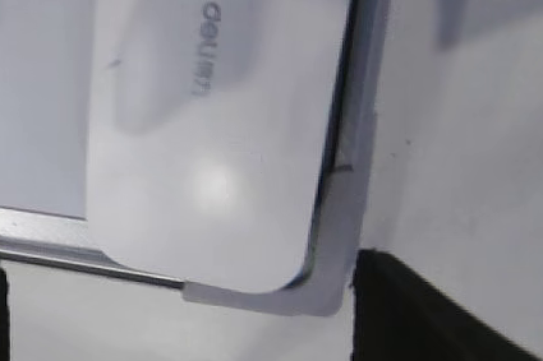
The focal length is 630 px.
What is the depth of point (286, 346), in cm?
21.6
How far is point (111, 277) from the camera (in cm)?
21.7
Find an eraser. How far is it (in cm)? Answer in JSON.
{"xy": [219, 69], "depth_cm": 15.7}
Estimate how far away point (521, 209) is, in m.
0.186
